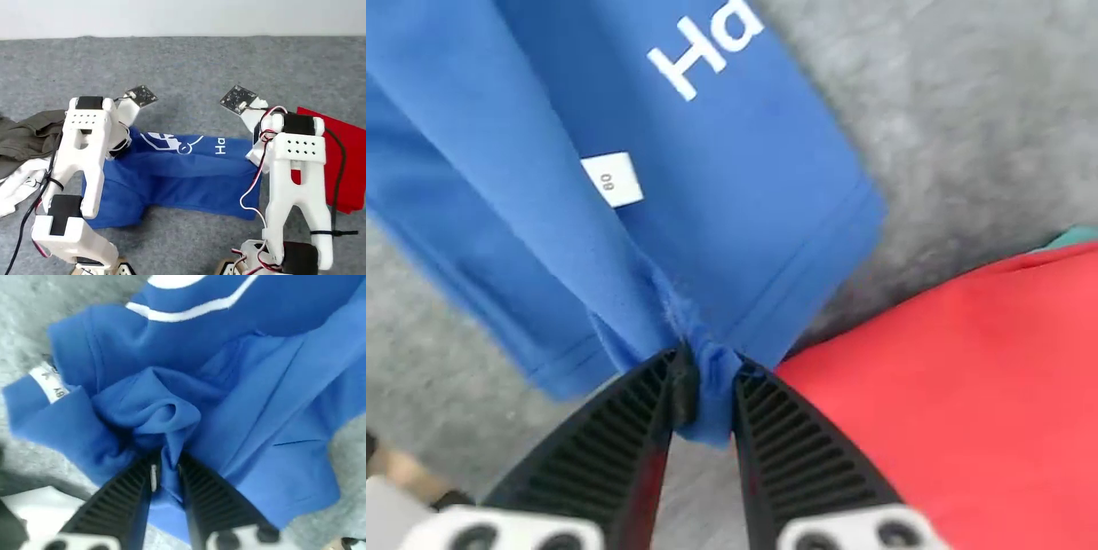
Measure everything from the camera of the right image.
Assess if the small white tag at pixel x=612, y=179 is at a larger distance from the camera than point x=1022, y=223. no
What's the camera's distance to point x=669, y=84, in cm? 18.2
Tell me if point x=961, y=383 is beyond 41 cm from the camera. no
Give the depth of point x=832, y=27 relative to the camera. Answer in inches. 7.4
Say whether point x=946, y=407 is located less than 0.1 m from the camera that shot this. no
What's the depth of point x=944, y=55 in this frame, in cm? 19.7
